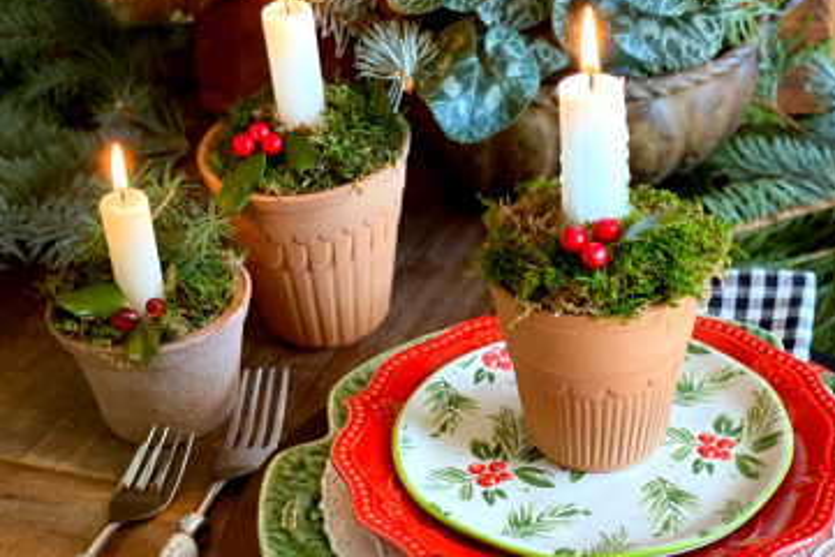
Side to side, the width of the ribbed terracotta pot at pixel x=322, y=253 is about 11 cm.
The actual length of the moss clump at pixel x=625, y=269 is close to 11 cm.
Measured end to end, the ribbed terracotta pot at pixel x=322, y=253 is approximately 15 cm.
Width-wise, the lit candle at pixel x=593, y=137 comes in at 3 cm.
